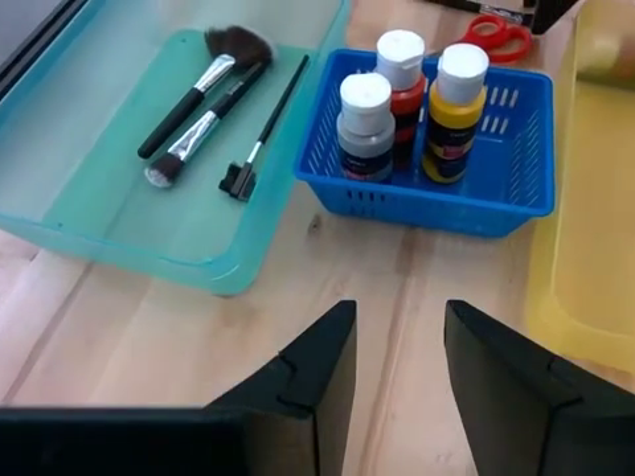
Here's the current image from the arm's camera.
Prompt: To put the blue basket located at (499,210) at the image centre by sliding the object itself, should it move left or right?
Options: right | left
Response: left

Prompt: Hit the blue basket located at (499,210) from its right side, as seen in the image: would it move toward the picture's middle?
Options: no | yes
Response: yes

